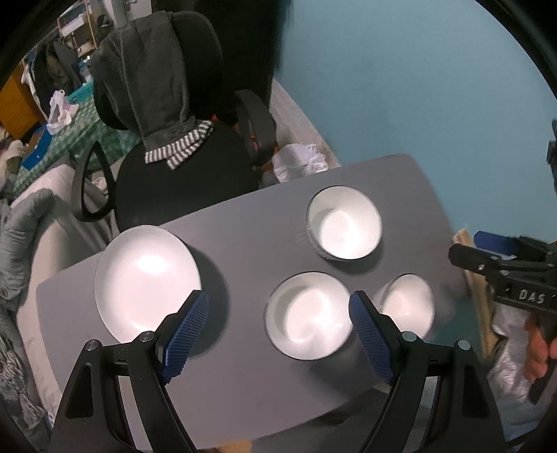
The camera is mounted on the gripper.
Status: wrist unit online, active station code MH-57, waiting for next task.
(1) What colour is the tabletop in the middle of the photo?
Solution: Grey
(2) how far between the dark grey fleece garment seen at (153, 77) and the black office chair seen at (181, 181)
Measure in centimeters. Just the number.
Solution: 35.6
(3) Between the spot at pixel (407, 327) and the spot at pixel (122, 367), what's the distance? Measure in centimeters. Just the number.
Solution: 35.8
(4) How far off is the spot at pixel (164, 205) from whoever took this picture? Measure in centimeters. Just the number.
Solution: 54.6
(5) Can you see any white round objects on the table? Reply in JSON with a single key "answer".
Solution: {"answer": "yes"}
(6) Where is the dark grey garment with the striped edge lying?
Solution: It is draped over the black office chair.
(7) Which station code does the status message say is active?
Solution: MH-57
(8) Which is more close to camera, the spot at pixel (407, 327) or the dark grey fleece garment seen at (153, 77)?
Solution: spot at pixel (407, 327)
